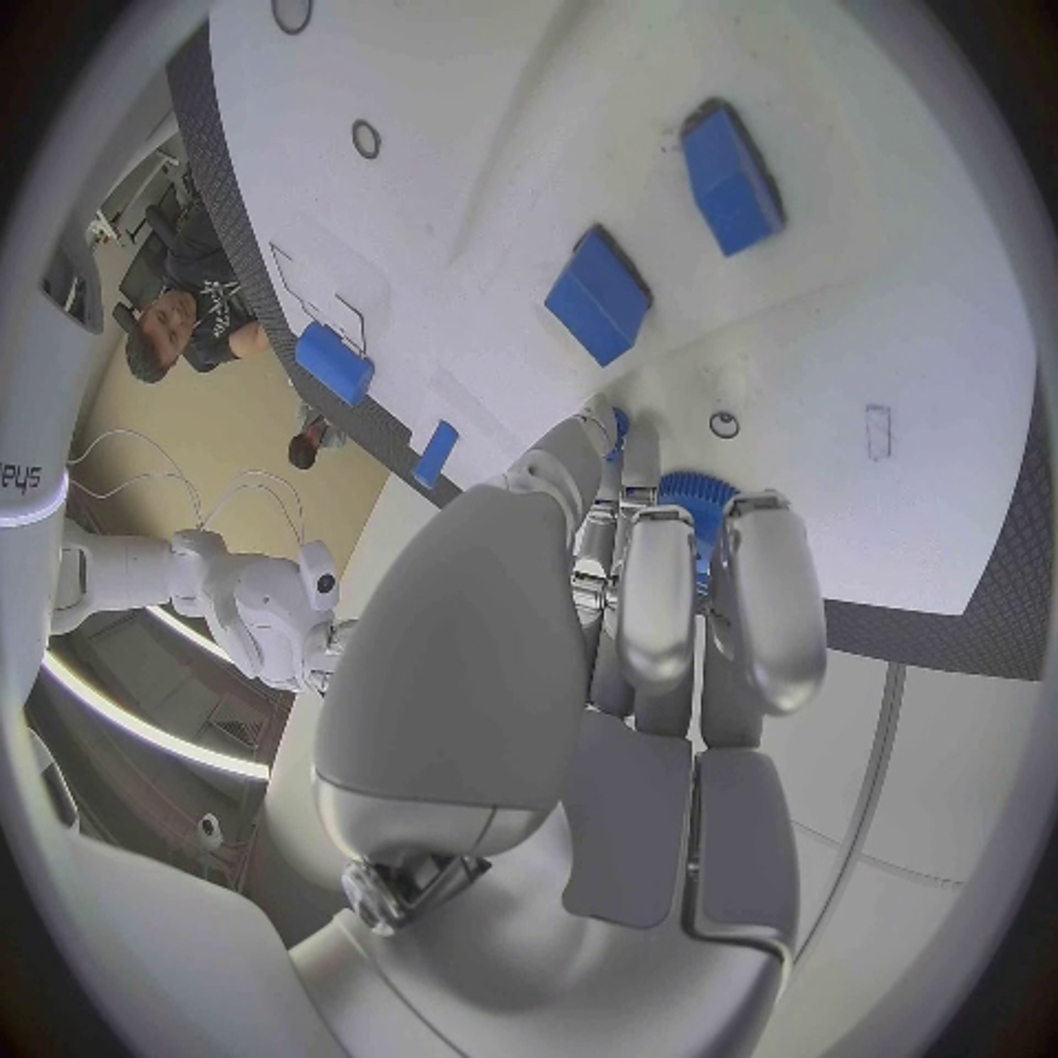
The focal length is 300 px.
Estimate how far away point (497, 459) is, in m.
0.20
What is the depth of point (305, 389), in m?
0.43
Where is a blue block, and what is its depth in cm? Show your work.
Position in the image: (600, 298)
Edge pixels: (569, 262), (636, 335)
Size in pixels = sqrt((636 - 569)**2 + (335 - 262)**2) = 99 px
True size ~ 2.1 cm
Depth = focal length * true size / size in pixels = 300 * 2.1 / 99 = 6.4 cm
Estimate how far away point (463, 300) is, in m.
0.10
